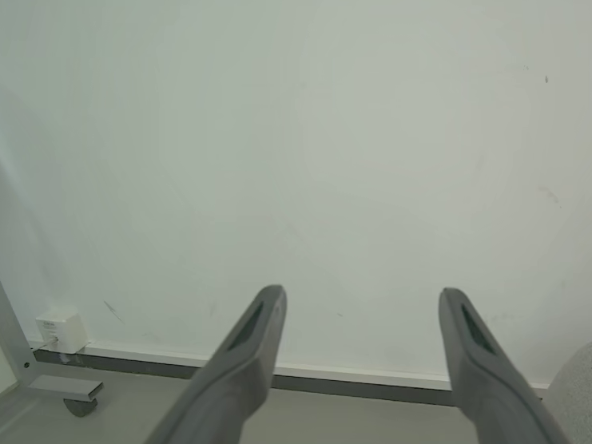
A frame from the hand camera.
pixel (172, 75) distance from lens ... 72.6 centimeters.
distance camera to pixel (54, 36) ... 79.0 centimeters.
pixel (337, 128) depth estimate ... 64.4 centimeters.
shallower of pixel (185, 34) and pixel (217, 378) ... Pixel (217, 378).
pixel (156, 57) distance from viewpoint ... 72.7 centimeters.
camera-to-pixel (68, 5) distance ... 76.2 centimeters.
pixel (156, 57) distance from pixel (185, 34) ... 6.6 centimeters.
